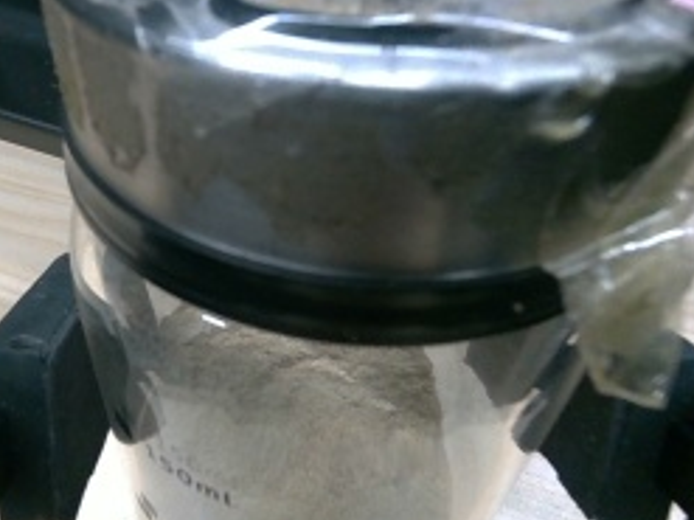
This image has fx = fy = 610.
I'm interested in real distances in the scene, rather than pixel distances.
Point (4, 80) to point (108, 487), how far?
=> Approximately 19.6cm.
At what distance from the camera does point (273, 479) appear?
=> Depth: 6.5cm.
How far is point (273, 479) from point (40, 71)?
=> My estimate is 26.5cm.
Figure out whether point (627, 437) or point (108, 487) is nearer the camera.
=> That's point (627, 437).
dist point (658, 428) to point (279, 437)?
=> Approximately 4.5cm.
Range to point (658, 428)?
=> Somewhere near 7.8cm.
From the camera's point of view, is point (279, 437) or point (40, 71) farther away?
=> Point (40, 71), by depth.
